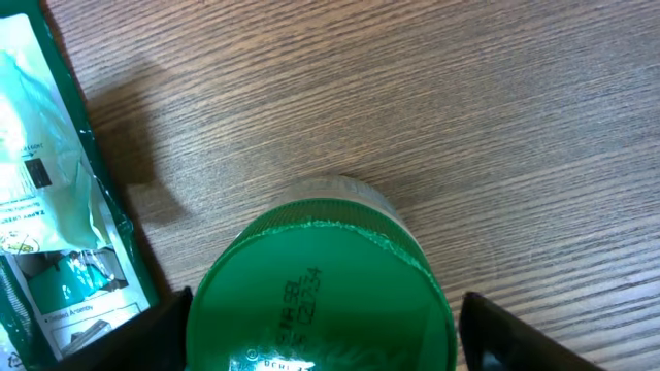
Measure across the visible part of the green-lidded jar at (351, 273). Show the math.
True size ≈ 5.3 cm
Edge pixels: (207, 273), (431, 273)
Size in pixels = 431 − 207 = 224 px
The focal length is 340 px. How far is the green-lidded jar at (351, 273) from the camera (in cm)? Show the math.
Depth = focal length × true size ÷ size in pixels = 340 × 5.3 ÷ 224 = 8.0 cm
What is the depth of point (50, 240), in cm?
12.9
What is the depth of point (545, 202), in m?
0.153
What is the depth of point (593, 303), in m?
0.159
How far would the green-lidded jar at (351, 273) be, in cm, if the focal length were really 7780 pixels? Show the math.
Depth = focal length × true size ÷ size in pixels = 7780 × 5.3 ÷ 224 = 184.1 cm
